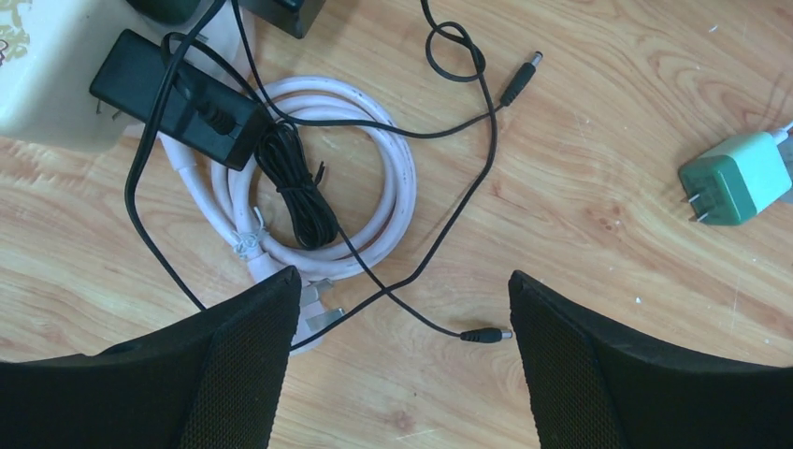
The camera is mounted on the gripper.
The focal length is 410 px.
> quick one: does the green charger move right or left to get to the cream socket block at (48, 89)?
left
> With the black adapter plug as reference, answer right or left: where is the green charger in the image?
right
> Is 0.044 m forward too short, in the sense that the gripper's fingertips would stop short of the green charger?
yep
> If the gripper picked up the green charger, would it bring it closer to the camera or farther from the camera to place it at the black adapter plug?
closer
> From the camera's point of view, does the green charger need to move closer or farther to get to the cream socket block at (48, 89)?
closer
> In this photo, which way must the green charger travel vertically to reach the cream socket block at (48, 89): up or down?
up
